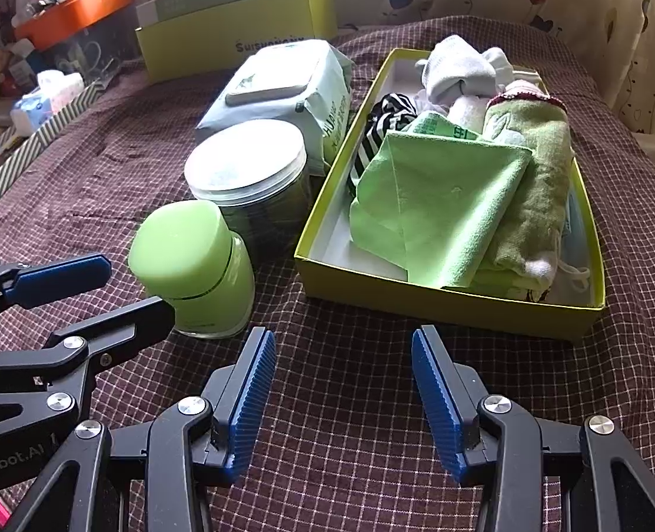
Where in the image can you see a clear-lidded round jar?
(250,175)

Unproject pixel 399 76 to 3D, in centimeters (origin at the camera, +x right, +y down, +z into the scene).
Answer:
(7.2, -18.9, 32.3)

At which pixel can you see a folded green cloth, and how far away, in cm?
[436, 202], 17.9 cm

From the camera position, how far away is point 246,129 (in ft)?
0.678

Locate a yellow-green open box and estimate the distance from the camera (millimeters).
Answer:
(436,305), 160 millimeters

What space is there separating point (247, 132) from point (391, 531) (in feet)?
0.727

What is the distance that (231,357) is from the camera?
0.184 meters

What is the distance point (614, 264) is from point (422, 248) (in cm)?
12.4

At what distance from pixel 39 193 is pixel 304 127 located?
0.338m

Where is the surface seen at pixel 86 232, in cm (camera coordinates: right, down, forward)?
(-20.9, -2.6, 26.3)

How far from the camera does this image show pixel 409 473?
0.135 meters

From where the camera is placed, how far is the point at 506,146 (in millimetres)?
157

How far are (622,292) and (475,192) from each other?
109mm

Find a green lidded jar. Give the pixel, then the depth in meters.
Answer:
[192, 255], 0.151 meters

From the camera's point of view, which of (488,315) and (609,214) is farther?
(609,214)

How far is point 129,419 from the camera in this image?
16.3cm

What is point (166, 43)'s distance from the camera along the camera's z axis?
40.8cm

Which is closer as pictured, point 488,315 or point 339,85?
point 488,315

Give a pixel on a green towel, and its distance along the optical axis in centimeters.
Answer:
(530, 172), 15.1 centimeters

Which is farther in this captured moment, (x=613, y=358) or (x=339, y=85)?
(x=339, y=85)

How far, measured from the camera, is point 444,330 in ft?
0.568

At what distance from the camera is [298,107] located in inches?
8.53
